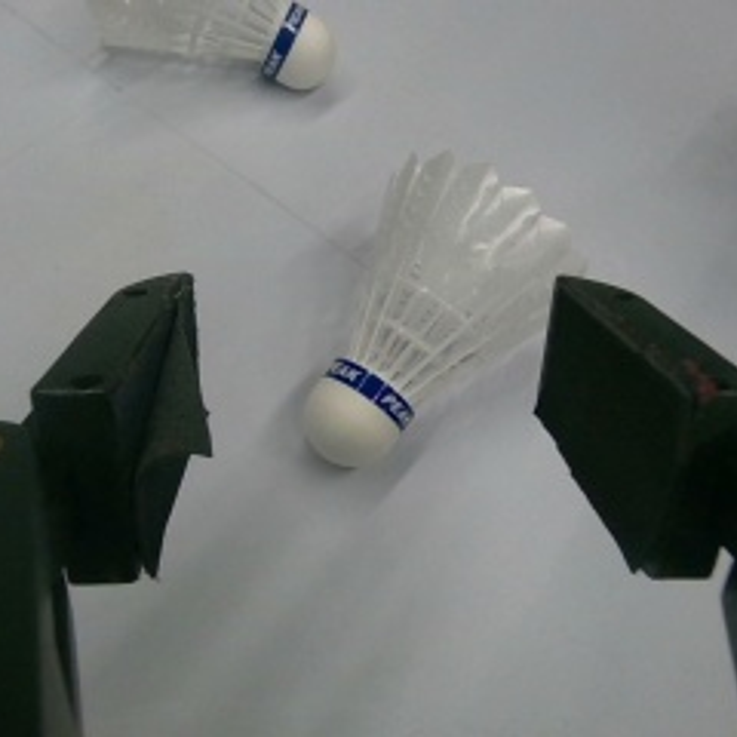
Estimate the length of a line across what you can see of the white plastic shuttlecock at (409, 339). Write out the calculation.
Real size ~ 8.2 cm
Opposite edges: (328, 459), (513, 188)
Apparent size = sqrt((513 - 328)**2 + (459 - 188)**2) = 328 px
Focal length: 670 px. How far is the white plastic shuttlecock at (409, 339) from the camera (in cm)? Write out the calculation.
Depth = focal length * real size / apparent size = 670 * 8.2 / 328 = 16.7 cm
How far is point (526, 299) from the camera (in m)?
0.17
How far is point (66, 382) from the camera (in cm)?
7.7
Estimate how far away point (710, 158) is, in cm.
27.3
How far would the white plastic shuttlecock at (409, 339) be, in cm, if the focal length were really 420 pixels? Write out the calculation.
Depth = focal length * real size / apparent size = 420 * 8.2 / 328 = 10.5 cm
